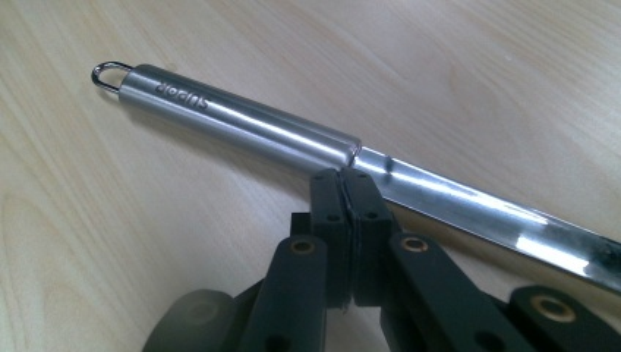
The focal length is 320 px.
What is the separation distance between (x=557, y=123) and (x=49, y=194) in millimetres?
206

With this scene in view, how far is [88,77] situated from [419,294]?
0.164 m

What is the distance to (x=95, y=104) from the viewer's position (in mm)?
138

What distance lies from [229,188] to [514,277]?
0.099 m

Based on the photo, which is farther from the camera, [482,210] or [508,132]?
[508,132]

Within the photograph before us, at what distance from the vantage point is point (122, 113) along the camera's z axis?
13.6 centimetres

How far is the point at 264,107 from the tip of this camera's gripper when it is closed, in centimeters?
4.4

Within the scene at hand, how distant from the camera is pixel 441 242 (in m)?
0.099

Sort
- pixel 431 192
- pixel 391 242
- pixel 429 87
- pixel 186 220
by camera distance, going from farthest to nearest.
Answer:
pixel 429 87
pixel 186 220
pixel 431 192
pixel 391 242

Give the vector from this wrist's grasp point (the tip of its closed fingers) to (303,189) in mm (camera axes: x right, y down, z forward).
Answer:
(-11, -3, 8)

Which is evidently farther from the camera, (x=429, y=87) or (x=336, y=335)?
(x=429, y=87)

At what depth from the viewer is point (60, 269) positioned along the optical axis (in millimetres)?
108

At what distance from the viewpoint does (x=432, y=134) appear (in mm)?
131

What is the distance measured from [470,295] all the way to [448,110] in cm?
9.9

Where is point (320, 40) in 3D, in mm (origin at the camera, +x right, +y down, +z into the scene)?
(5, -66, 154)

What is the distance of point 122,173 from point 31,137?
0.046 meters

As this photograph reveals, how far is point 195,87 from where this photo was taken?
0.126 metres

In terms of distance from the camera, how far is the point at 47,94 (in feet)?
0.462

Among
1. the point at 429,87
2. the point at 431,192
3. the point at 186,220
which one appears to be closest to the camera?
the point at 431,192

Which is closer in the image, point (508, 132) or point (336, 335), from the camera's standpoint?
point (336, 335)

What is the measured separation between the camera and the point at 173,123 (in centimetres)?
12.7

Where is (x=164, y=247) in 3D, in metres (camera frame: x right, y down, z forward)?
(-0.051, 0.025, 0.112)

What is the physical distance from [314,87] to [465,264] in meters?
0.092

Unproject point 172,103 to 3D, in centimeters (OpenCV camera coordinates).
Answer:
(-5.3, -2.9, 12.3)

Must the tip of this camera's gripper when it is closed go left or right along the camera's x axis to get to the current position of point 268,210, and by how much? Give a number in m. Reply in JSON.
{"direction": "left", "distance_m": 0.024}

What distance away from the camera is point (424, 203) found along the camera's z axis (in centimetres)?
9.3

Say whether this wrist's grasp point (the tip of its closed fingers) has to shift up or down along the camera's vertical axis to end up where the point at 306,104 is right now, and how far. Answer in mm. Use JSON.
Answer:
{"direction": "up", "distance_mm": 39}
